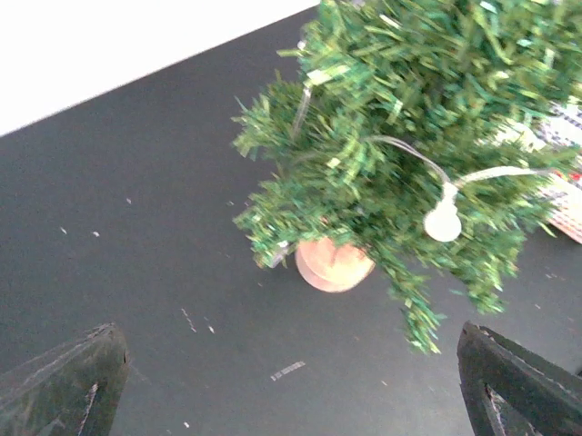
Comparing how far the spot at column 177, row 247 and the spot at column 170, row 33 are from the camera, the nearer is the spot at column 177, row 247.
Comparing how far the spot at column 478, row 189 and the spot at column 190, row 202 are from the camera, the nearer is the spot at column 478, row 189.
Comparing how far the spot at column 90, row 350 and the spot at column 318, row 214 are from the camera, the nearer is the spot at column 90, row 350.
Along the camera's viewing axis, the spot at column 115, row 395 is 3.5 in out.
The spot at column 170, row 33 and the spot at column 478, row 189 sit about 20.5 in from each other.
From the spot at column 177, row 247 to the spot at column 115, row 395 it is 14.9 in.
A string stretched from the spot at column 190, row 202 to the spot at column 318, row 214 would measure 10.2 in.
